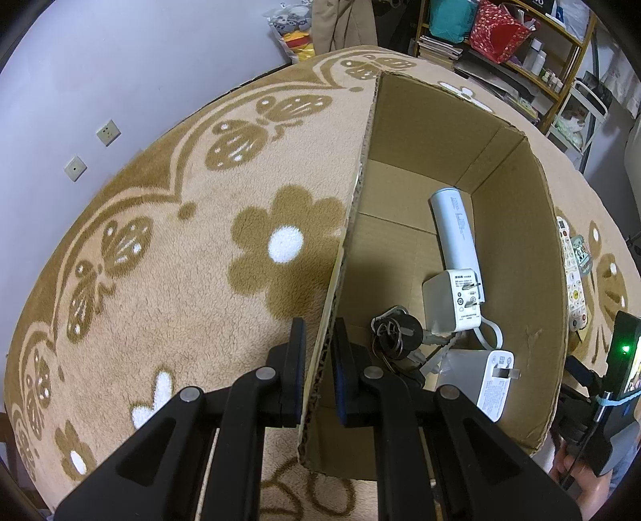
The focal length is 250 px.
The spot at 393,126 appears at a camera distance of 19cm.
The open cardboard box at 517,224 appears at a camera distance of 15cm.
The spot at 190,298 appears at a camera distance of 20cm.
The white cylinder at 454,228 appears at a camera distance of 19cm.
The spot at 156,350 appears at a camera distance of 18cm.
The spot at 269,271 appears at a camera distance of 21cm.
